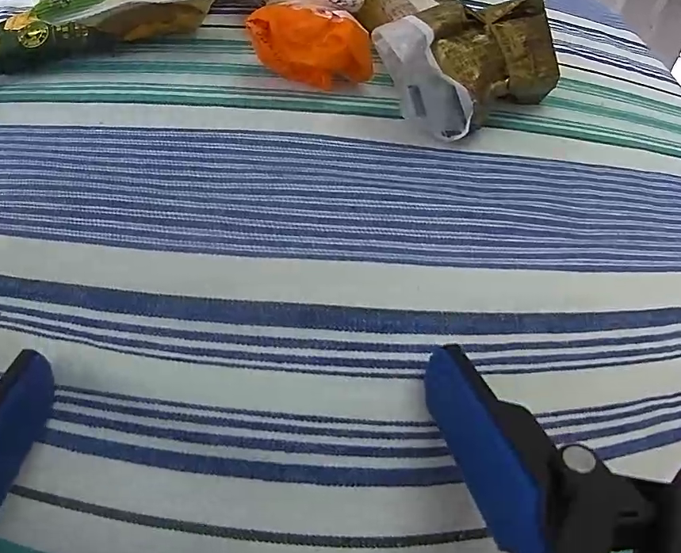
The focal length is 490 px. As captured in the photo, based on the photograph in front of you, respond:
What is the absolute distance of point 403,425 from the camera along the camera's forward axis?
0.117 metres

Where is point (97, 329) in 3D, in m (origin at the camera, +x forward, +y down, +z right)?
(0.116, 0.015, -0.063)

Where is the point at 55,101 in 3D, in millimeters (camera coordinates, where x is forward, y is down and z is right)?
(161, -70, -112)

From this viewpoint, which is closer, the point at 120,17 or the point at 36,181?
the point at 36,181

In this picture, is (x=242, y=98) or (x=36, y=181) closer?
(x=36, y=181)

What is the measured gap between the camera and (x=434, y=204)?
15.7 centimetres

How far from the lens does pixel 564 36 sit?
10.08 inches

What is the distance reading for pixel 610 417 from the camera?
12.6 centimetres

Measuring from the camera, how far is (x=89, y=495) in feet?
0.307

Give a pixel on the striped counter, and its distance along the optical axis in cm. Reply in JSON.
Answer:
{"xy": [236, 211], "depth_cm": 14.4}

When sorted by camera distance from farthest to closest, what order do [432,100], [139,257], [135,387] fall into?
[432,100], [139,257], [135,387]

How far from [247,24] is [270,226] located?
0.085m

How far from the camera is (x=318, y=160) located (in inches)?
6.38

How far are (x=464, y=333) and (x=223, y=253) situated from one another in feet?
0.237

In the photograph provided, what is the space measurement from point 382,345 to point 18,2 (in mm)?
272

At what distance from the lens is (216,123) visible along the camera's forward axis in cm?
16.5

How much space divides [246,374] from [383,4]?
0.157m

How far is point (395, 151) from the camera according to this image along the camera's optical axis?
0.170 meters
